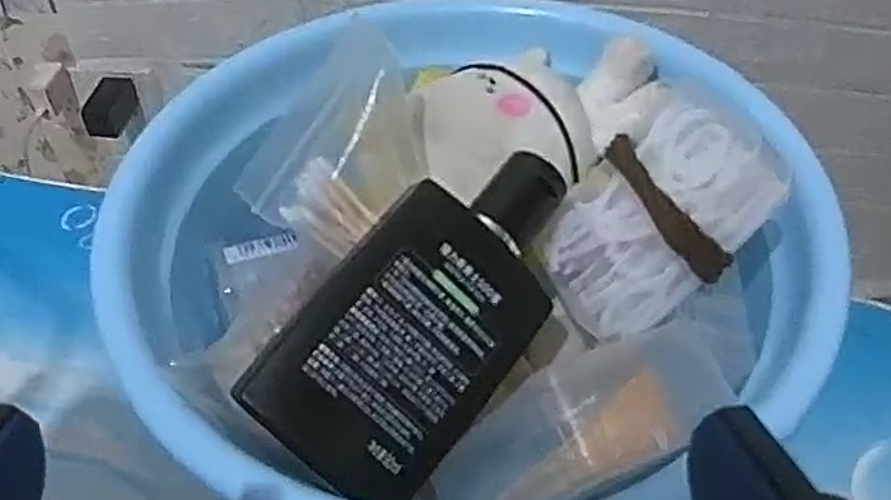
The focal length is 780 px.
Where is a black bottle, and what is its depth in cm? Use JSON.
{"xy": [407, 342], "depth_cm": 21.8}
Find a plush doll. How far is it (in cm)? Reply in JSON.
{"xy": [485, 112], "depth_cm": 27.7}
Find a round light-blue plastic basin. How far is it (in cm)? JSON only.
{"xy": [173, 204], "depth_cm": 28.6}
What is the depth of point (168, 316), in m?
0.249
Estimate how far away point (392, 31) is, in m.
0.346
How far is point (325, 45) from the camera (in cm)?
33.9
